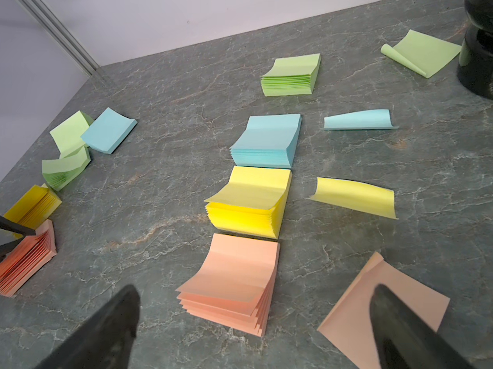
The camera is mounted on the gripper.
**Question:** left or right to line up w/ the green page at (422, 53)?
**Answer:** I'd say right.

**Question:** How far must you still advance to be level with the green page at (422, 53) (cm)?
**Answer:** Approx. 30.8 cm.

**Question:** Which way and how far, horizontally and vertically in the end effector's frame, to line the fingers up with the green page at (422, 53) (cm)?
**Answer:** It's 22.5 cm right and 4.3 cm up in the gripper's frame.

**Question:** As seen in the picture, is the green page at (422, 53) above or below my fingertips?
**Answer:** The green page at (422, 53) appears above the fingertips in the picture.

